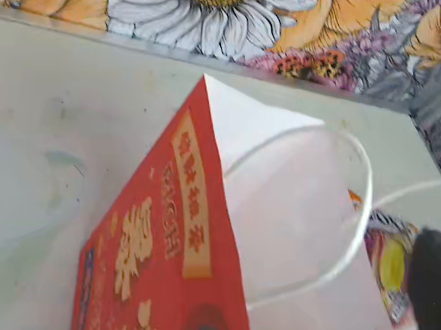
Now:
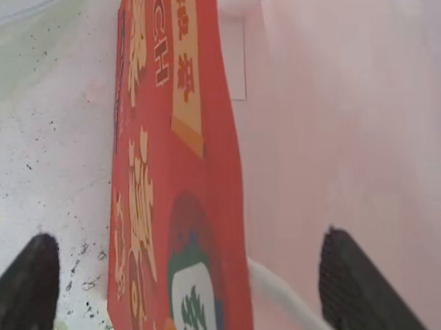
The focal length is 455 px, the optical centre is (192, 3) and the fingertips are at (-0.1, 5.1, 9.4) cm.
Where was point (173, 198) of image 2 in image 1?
[184, 320]
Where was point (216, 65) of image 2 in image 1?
[224, 220]
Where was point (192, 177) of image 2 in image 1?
[205, 292]
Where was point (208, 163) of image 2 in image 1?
[218, 277]
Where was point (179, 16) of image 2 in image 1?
[190, 206]
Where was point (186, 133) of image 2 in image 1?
[196, 271]
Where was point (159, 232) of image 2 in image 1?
out of view
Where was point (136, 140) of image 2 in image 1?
[131, 317]
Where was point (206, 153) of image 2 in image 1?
[215, 273]
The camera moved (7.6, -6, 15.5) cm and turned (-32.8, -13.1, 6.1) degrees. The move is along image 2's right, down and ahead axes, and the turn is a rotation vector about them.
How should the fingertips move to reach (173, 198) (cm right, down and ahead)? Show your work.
In image 1: (184, 320)
Lens distortion: small, but non-square pixels can throw off triangulation
Estimated depth: about 14.8 cm
Right of the camera: about -0.6 cm
Down from the camera: about 6.0 cm
Offset = (right, down, depth) - fingertips = (-0.6, 6.0, 14.8) - (-0.1, 5.1, 9.4) = (-0.5, 0.9, 5.4) cm
Between the fingers? no
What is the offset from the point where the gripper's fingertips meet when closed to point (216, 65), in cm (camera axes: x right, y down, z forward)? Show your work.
In image 1: (224, 220)
Lens distortion: small, but non-square pixels can throw off triangulation
Estimated depth: about 11.2 cm
Right of the camera = (x - centre x) * depth / focal length = (216 - 192) * 11.2 / 455 = 0.6 cm
Down from the camera = (y - centre y) * depth / focal length = (65 - 3) * 11.2 / 455 = 1.5 cm
Offset = (right, down, depth) - fingertips = (0.6, 1.5, 11.2) - (-0.1, 5.1, 9.4) = (0.7, -3.6, 1.8) cm
Between the fingers? no
